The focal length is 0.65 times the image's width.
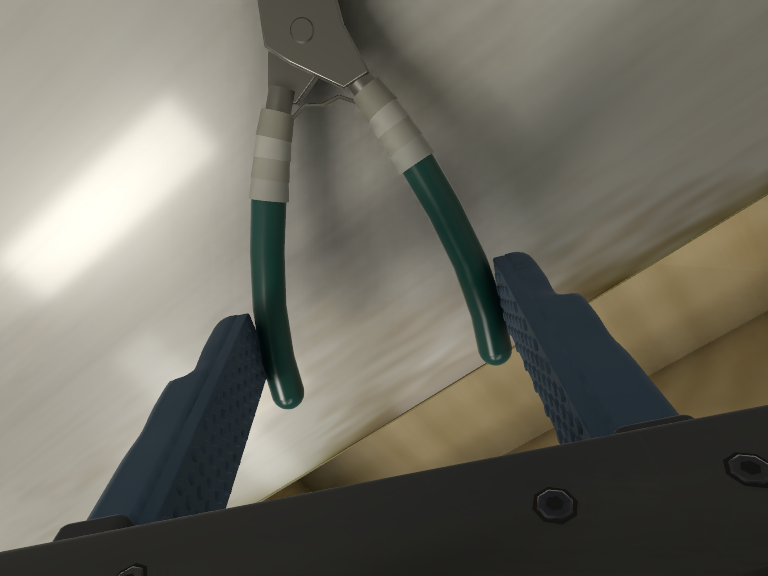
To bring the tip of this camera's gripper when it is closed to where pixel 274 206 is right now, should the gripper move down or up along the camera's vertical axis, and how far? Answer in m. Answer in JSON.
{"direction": "up", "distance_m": 0.030}

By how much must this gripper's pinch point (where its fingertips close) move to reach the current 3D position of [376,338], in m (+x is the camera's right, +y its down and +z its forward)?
(-0.001, 0.012, 0.041)

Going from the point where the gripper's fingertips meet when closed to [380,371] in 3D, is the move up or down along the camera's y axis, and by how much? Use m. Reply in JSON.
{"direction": "down", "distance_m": 0.025}

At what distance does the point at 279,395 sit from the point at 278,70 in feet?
0.30

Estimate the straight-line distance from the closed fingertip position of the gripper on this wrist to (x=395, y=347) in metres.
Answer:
0.05

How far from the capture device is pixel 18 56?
148mm

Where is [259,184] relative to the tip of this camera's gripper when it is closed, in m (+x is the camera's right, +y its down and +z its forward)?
(-0.032, -0.036, -0.013)

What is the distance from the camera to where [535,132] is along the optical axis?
161 mm

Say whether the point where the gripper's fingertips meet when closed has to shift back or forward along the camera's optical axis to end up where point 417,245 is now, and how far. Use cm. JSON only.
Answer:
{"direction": "forward", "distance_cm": 2.5}

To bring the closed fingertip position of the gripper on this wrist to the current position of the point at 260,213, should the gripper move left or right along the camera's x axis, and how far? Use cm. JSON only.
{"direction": "left", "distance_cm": 3.2}

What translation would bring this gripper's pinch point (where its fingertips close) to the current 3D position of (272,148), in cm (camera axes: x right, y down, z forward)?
(-2.8, -4.5, -1.5)

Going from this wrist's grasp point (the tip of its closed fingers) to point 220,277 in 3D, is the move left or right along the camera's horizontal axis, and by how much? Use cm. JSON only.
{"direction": "left", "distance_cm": 5.6}

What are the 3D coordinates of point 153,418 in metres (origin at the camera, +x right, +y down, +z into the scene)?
(-0.051, 0.029, 0.112)

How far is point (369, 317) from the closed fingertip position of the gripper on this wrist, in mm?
38

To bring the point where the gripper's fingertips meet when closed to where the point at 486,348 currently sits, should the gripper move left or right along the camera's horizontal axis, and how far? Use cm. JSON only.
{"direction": "right", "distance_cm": 3.2}

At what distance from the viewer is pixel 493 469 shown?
0.06 meters

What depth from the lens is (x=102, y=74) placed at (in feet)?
0.49

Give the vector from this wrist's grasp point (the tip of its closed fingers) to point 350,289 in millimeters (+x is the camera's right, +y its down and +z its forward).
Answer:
(-10, -7, 32)
